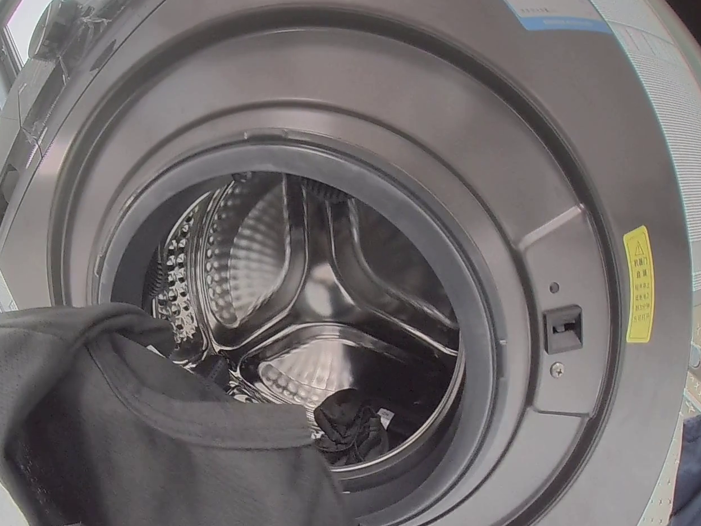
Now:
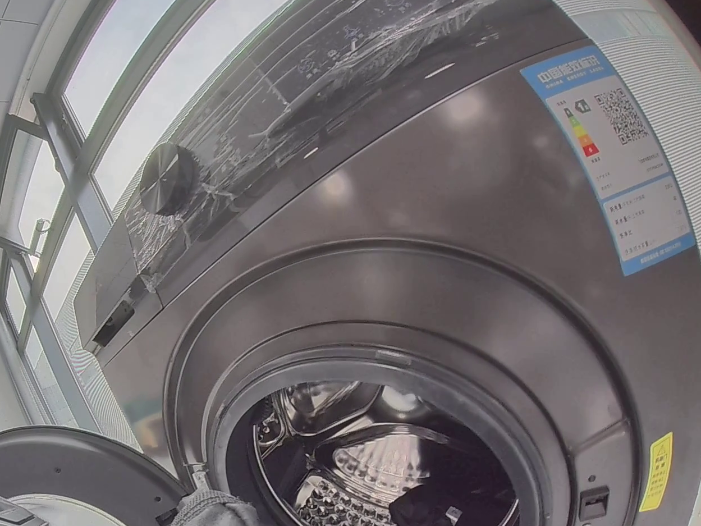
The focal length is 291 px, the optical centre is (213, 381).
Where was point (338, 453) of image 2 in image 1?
[263, 367]
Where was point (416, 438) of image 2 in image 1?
[342, 343]
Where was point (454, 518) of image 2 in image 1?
[386, 421]
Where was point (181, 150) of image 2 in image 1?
[67, 0]
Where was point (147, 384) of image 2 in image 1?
[33, 259]
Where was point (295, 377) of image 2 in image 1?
[165, 188]
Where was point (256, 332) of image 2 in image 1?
[129, 154]
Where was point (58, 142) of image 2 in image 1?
out of view
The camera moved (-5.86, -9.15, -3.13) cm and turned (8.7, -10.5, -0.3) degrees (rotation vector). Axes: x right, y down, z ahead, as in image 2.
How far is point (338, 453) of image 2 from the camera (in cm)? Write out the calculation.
Same point in image 1: (263, 367)
Lens distortion: too large to triangulate
Depth by eye ≈ 55.0 cm
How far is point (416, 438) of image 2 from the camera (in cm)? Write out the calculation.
Same point in image 1: (342, 343)
Lens distortion: too large to triangulate
Depth by eye ≈ 42.7 cm
